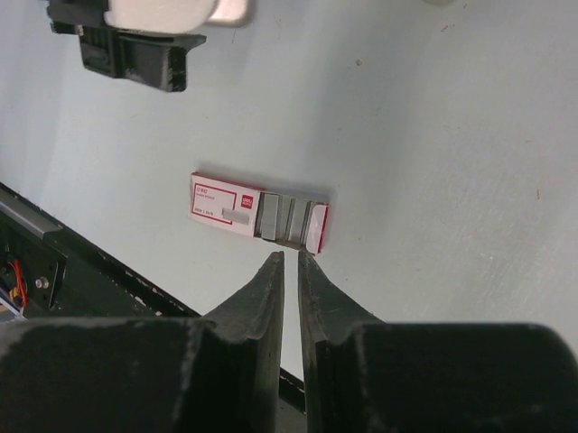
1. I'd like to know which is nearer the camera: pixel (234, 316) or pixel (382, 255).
Pixel (234, 316)
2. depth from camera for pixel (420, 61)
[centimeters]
22.8 centimetres
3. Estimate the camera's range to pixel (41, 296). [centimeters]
39.5 centimetres
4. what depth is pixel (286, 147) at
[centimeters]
27.2 centimetres
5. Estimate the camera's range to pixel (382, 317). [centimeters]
25.9 centimetres
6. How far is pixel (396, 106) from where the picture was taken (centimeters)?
23.8 centimetres
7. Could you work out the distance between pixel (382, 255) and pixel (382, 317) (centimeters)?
4.7 centimetres
